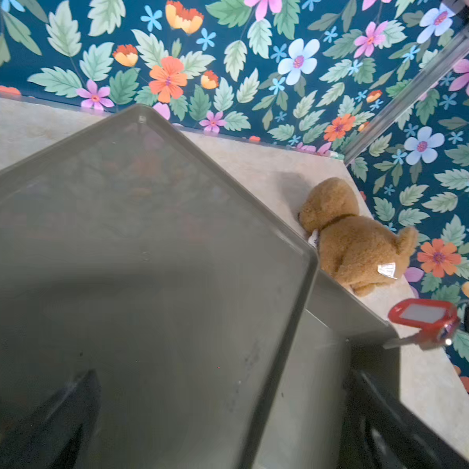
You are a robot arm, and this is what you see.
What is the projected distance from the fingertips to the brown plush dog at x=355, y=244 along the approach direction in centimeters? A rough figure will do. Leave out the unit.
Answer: 35
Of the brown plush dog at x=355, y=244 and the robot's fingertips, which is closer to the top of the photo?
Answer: the brown plush dog at x=355, y=244
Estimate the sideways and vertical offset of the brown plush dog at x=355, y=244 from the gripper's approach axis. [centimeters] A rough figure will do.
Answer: right by 23, then down by 14
